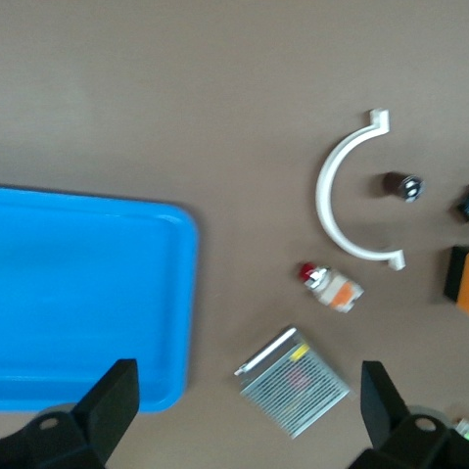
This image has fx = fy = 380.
Query: In this image, should the gripper shift left or right to widen the gap between itself and the blue tray at pixel (75, 283)?
a: right b: left
Result: a
Query: Which sideways move, left or right, gets the gripper away from the white curved strip at pixel (380, 117)?
a: right b: left
Result: b
Query: To put the white curved strip at pixel (380, 117) at the blue tray at pixel (75, 283), which way in the frame must it move? Select up or down.
a: up b: down
Result: b
Query: Does a 0.5 m forward stroke of the gripper leave the fingertips short of the white curved strip at pixel (380, 117)?
a: Yes b: No
Result: b
